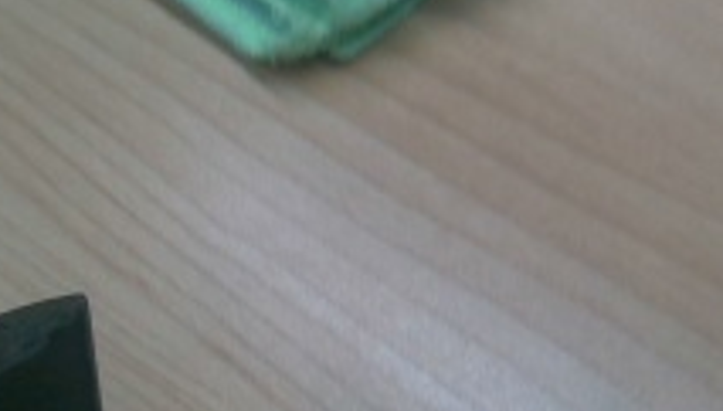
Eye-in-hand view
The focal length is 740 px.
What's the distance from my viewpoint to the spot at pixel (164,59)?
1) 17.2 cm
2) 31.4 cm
1
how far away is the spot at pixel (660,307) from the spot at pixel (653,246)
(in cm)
1.3 cm
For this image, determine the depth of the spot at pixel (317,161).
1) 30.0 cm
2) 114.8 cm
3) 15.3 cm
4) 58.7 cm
3
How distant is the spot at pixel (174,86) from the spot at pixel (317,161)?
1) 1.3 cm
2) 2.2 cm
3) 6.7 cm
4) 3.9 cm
4
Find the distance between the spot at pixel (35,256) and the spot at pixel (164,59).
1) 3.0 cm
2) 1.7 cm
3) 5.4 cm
3
